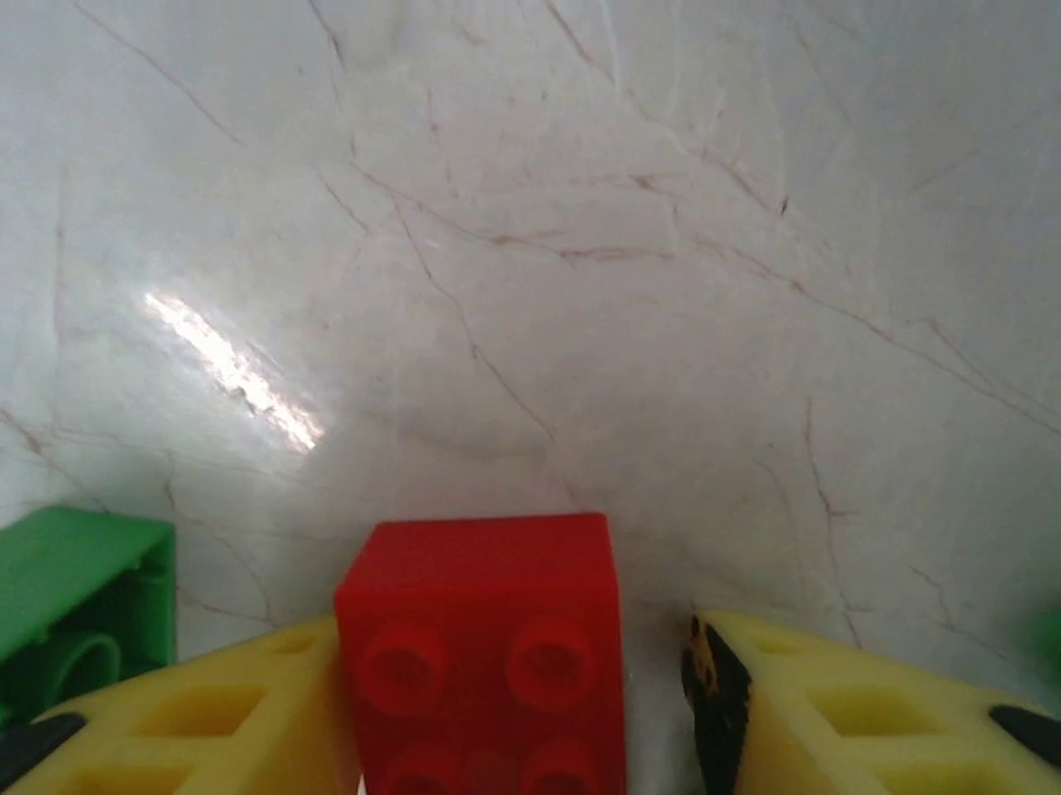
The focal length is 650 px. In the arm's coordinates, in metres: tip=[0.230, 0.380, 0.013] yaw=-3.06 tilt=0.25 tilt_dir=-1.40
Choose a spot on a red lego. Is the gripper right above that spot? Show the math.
Red lego: pixel (481, 621)
Spot straight below the gripper: (533, 645)
Offset right in the image ≈ -0.005 m
Offset up in the image ≈ 0.014 m
Image right, in the arm's axes = (cos(yaw), sin(yaw)) = (cos(-3.06), sin(-3.06)) = (-0.997, -0.082)
Image up, in the arm's axes = (-sin(yaw), cos(yaw)) = (0.082, -0.997)
Move = offset right · image right + offset up · image up = -0.005 · (-0.997, -0.082) + 0.014 · (0.082, -0.997) = (0.006, -0.014) m
Goal = tip + move = (0.230, 0.380) + (0.006, -0.014) = (0.236, 0.366) m
Length of the move = √(0.006² + (-0.014)²) = 0.015 m
Lined up (within 0.02 m)? 0.015 < 0.02, so yes
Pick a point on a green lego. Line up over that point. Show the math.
Green lego: pixel (87, 578)
Spot straight below the gripper: (533, 645)
Offset right in the image ≈ -0.053 m
Offset up in the image ≈ 0.017 m
Image right, in the arm's axes = (cos(yaw), sin(yaw)) = (cos(-3.06), sin(-3.06)) = (-0.997, -0.082)
Image up, in the arm's axes = (-sin(yaw), cos(yaw)) = (0.082, -0.997)
Move = offset right · image right + offset up · image up = -0.053 · (-0.997, -0.082) + 0.017 · (0.082, -0.997) = (0.054, -0.013) m
Goal = tip + move = (0.230, 0.380) + (0.054, -0.013) = (0.284, 0.367) m
Length of the move = √(0.054² + (-0.013)²) = 0.056 m
Lined up already (within 0.02 m)? 0.056 ≥ 0.02, so no
